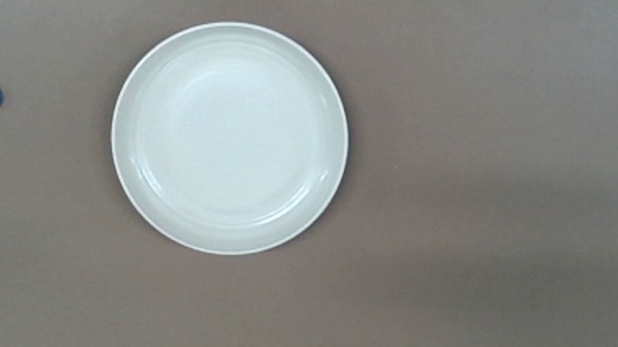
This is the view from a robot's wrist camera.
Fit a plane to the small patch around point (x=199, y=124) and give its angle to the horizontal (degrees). 2°
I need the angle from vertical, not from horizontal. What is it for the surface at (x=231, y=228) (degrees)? 68°
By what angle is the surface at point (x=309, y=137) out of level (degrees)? 19°
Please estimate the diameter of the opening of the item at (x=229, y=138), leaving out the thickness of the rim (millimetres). 187 millimetres
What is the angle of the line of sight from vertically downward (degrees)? 13°
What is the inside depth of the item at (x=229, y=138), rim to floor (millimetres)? 18 millimetres
